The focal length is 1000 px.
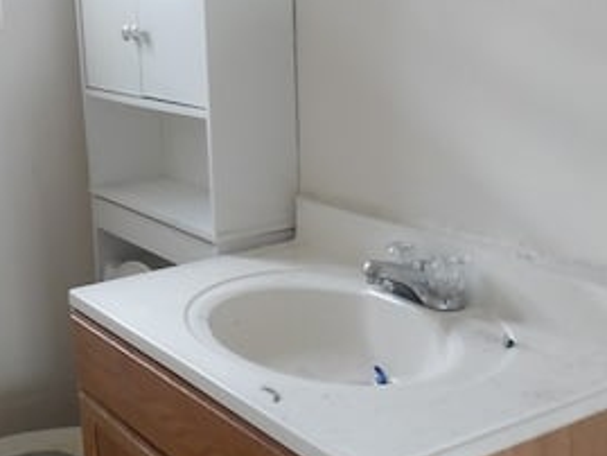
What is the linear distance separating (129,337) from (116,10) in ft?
2.84

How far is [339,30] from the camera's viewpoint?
6.10 feet

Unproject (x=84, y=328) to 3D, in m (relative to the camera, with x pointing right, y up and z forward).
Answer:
(-0.40, -0.18, 1.78)

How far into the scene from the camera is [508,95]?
1545mm

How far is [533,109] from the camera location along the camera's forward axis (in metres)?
1.51

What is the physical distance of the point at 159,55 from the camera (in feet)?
6.67

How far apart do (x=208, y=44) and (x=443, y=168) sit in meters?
0.51

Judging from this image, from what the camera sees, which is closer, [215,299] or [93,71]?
[215,299]

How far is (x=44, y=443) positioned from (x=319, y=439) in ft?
4.18

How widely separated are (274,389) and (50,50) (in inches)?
52.4

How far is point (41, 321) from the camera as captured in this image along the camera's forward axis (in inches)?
98.4

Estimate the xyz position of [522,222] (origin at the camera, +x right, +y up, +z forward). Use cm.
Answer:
(33, 1, 157)

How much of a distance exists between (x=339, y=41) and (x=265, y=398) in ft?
2.61

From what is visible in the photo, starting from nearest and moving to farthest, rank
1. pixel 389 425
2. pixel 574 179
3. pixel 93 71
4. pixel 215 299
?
1. pixel 389 425
2. pixel 574 179
3. pixel 215 299
4. pixel 93 71

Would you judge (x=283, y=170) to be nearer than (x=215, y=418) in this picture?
No

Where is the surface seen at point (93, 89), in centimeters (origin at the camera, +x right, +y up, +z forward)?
(-50, 33, 231)

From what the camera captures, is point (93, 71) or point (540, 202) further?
point (93, 71)

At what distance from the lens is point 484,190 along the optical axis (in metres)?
1.63

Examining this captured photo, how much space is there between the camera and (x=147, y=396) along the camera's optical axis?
5.22 ft

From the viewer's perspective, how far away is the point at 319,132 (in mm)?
1966

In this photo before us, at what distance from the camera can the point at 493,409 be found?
128 centimetres

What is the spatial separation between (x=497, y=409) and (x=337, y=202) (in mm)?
758

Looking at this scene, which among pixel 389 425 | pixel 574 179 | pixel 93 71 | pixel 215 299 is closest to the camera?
pixel 389 425
